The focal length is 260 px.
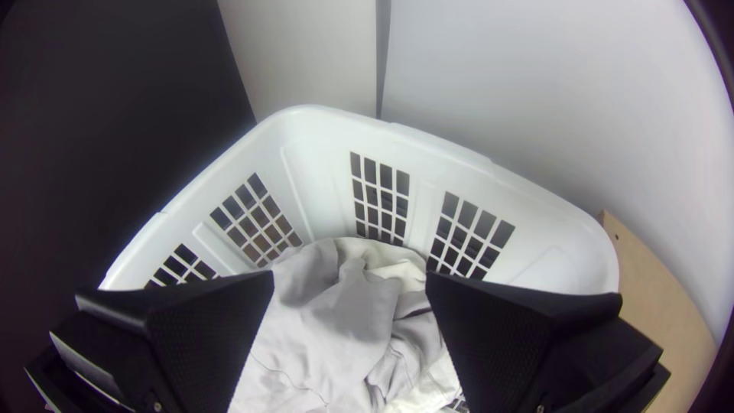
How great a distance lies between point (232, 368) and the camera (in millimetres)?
68

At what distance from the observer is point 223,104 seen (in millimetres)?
766

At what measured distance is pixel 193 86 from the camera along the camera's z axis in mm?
635

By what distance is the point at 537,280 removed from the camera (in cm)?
22.0

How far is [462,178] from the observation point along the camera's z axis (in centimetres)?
23.2

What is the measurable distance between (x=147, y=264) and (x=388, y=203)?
305 millimetres

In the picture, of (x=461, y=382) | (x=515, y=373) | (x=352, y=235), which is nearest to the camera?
(x=515, y=373)

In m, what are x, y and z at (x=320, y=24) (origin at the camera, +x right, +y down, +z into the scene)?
(-0.055, -0.373, 0.430)

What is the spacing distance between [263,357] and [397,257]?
0.20 metres

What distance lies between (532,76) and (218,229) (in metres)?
0.46

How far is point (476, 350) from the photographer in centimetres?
6.8

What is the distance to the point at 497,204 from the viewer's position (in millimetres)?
219

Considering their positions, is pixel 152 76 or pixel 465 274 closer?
pixel 465 274

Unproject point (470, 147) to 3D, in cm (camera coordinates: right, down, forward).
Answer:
(21.1, -11.0, 41.3)

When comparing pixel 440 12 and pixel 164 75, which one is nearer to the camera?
pixel 440 12

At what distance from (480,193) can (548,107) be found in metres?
0.20

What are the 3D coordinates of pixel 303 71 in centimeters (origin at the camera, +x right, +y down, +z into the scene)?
(-11.0, -34.1, 57.2)

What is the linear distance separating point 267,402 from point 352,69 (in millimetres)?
556

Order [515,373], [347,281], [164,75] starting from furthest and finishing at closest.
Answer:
[164,75] → [347,281] → [515,373]

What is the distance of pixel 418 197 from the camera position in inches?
11.34

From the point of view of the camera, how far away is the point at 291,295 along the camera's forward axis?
253mm

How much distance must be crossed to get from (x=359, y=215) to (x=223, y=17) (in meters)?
0.76

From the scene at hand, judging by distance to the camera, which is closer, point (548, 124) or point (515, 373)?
point (515, 373)
